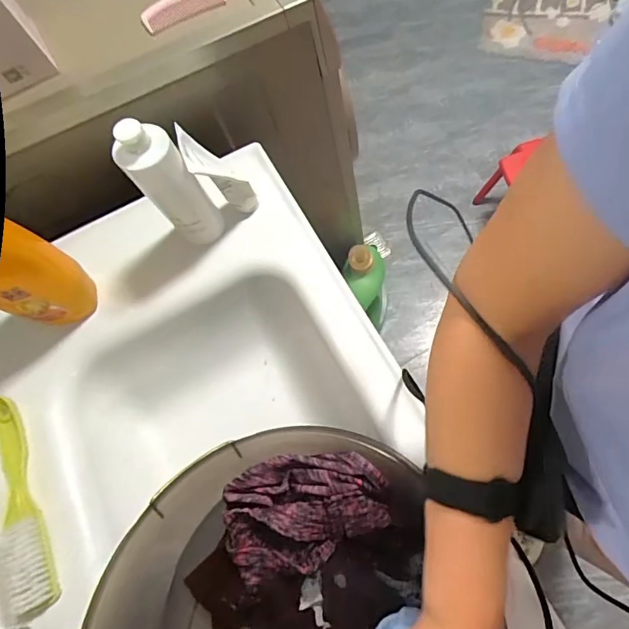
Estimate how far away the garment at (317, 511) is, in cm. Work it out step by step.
Endpoints: (223, 519), (391, 519)
True size ≈ 18.1 cm
Size in the image = 391 - 223 = 168 px
Focal length ≈ 460 px
Depth = focal length · true size / size in the image = 460 · 18.1 / 168 = 49.6 cm
